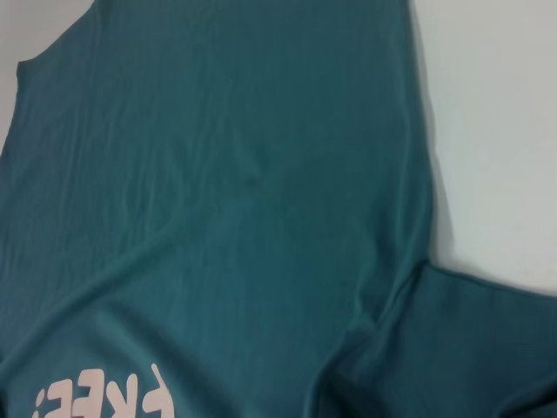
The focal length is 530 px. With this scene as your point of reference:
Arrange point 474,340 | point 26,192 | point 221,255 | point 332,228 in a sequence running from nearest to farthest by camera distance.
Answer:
point 474,340, point 332,228, point 221,255, point 26,192

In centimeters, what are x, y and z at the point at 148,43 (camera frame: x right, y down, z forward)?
(-13.0, -16.1, 51.0)

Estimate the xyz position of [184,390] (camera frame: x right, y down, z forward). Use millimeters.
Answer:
(-58, 105, 311)

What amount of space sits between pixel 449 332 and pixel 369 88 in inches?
5.82

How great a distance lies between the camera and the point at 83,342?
398 mm

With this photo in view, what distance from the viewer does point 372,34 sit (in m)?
0.320

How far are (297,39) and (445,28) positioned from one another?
11.2 cm

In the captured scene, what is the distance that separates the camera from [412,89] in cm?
28.5

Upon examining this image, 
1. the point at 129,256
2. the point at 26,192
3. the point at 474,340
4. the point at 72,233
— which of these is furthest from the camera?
the point at 26,192

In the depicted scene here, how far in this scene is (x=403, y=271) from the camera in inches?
9.81

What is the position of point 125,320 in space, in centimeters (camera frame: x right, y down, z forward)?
(-11.1, 7.7, 37.4)

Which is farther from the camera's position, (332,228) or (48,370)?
(48,370)

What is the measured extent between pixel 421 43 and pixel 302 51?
91 millimetres

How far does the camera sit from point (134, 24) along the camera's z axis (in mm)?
547

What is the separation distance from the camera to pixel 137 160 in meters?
0.447

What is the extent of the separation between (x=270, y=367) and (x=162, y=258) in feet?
0.437

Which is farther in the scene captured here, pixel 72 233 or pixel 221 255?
pixel 72 233

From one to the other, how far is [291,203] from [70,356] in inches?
8.65

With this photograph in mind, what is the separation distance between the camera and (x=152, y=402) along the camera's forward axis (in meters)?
0.327

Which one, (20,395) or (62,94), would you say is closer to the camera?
(20,395)

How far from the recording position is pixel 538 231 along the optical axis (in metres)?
0.218

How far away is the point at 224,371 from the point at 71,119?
37.7 cm

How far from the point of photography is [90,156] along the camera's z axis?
0.506 metres
